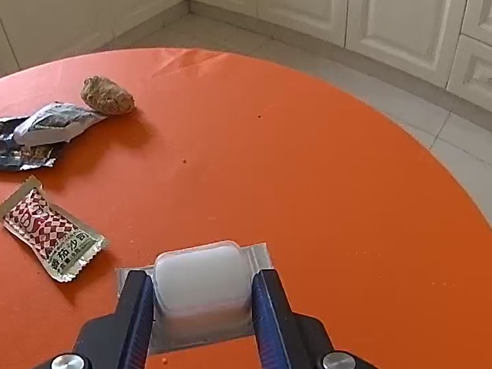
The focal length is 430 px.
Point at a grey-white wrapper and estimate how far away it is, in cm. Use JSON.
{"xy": [56, 125], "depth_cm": 31.1}
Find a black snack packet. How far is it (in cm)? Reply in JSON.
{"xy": [7, 151], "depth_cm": 31.6}
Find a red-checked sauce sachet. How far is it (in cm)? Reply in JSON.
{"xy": [50, 230], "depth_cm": 25.8}
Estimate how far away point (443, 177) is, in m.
0.255
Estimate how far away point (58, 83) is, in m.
0.389
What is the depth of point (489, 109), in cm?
120.3
